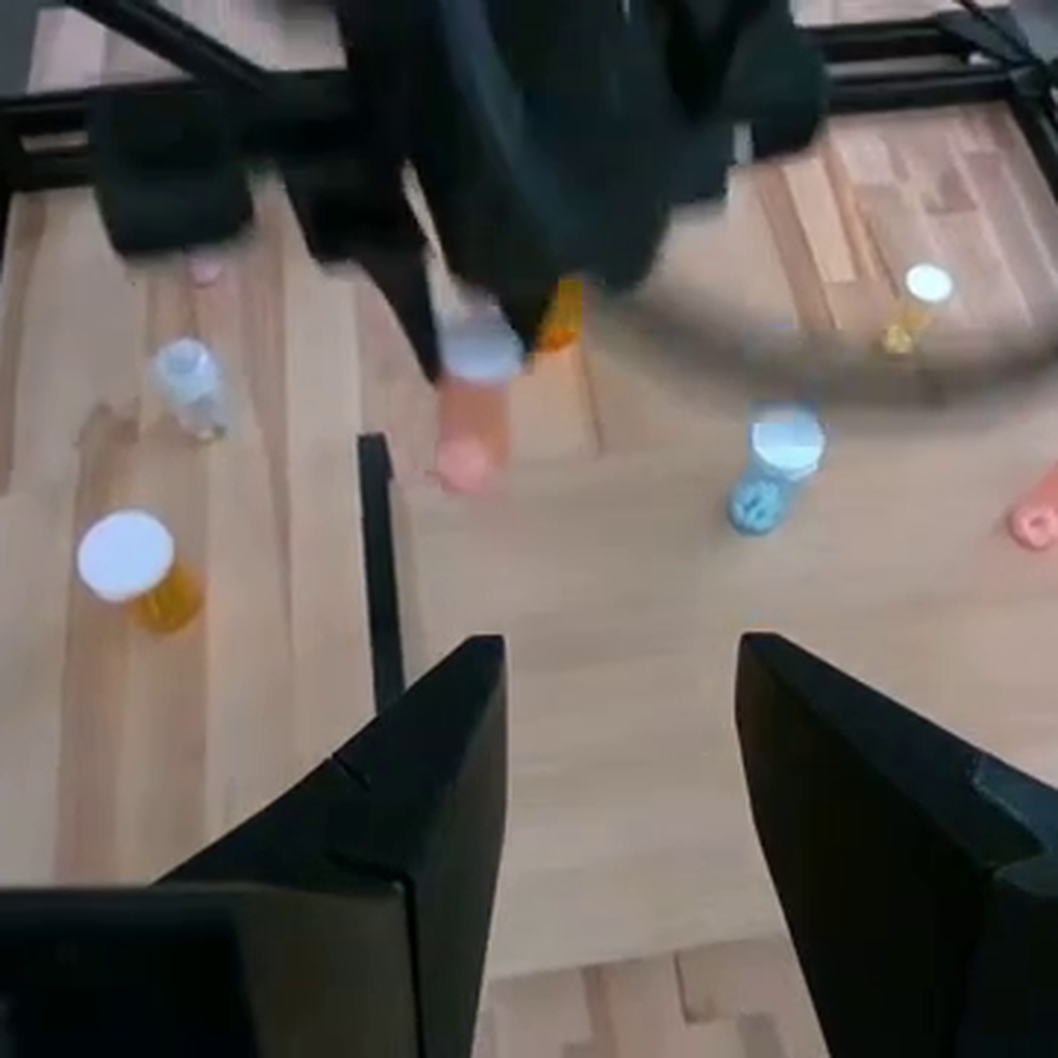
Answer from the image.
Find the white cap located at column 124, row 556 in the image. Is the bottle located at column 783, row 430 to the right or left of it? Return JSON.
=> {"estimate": "right"}
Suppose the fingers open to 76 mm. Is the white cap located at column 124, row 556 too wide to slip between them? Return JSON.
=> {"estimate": false}
